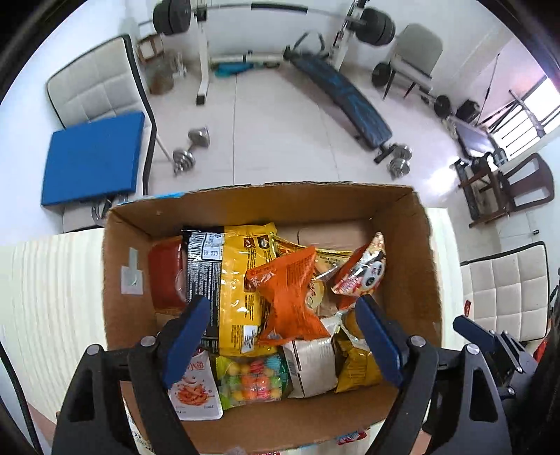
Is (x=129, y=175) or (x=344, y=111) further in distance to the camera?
(x=344, y=111)

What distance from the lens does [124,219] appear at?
0.602ft

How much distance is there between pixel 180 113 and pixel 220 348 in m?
1.48

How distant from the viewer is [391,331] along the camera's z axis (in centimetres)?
7.7

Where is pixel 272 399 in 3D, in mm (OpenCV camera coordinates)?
(-11, 201, 212)

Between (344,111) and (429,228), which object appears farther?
(344,111)

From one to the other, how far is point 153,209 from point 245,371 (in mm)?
206

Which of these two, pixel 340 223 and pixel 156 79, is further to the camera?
pixel 156 79

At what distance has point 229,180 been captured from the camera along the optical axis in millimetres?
1064

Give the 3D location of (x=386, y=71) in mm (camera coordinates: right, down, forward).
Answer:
(902, -1429, 1256)

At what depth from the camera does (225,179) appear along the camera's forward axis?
1062mm

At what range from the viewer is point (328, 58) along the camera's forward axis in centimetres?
123.8

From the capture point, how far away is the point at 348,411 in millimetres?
166

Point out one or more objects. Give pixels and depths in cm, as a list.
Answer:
- red panda-printed bag (364, 273): 21.9 cm
- cardboard box (413, 245): 22.0 cm
- black panel (204, 274): 22.4 cm
- white carton (310, 364): 21.1 cm
- orange packet (290, 298): 19.0 cm
- red packet (164, 276): 22.6 cm

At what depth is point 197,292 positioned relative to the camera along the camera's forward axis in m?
0.22

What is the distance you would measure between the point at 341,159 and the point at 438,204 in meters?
0.83

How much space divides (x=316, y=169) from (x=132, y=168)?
0.93 meters

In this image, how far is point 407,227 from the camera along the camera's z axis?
0.23m
